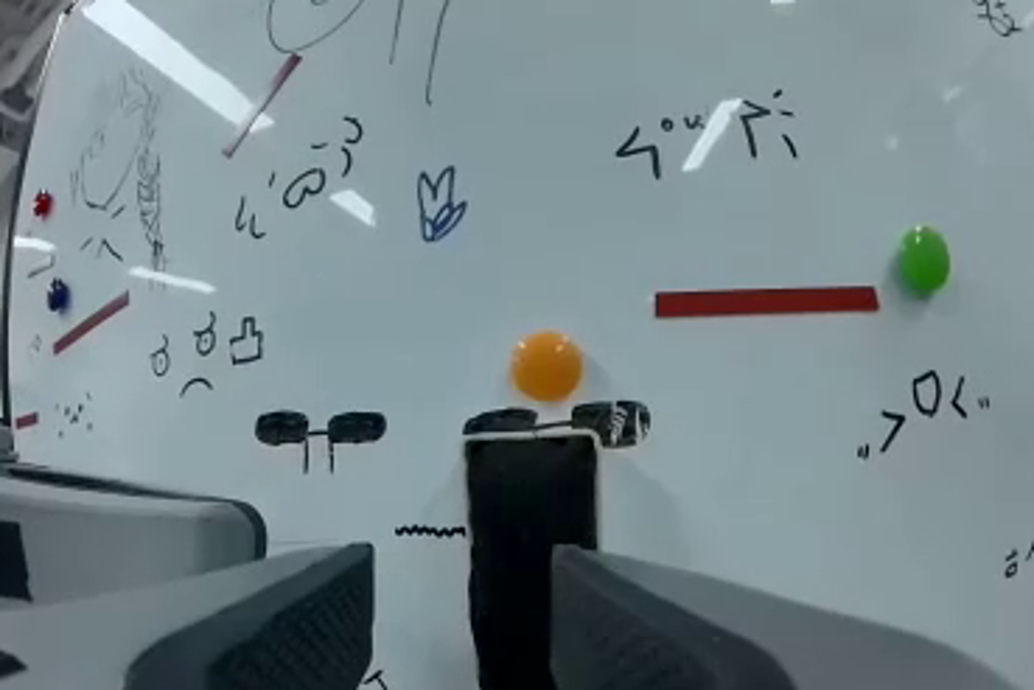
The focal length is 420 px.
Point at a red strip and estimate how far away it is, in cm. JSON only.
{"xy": [124, 298], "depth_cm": 26.3}
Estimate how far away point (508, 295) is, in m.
0.189
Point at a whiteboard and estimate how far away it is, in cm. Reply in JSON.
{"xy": [553, 43], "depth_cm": 19.2}
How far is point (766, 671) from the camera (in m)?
0.045
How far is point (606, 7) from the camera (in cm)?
18.5
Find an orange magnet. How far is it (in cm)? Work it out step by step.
Location: (547, 363)
Edge pixels: (547, 332), (547, 402)
Size in the image = 402 − 332 = 70 px
Actual size ≈ 2.9 cm
Depth = focal length × actual size ÷ size in the image = 420 × 2.9 ÷ 70 = 17.4 cm
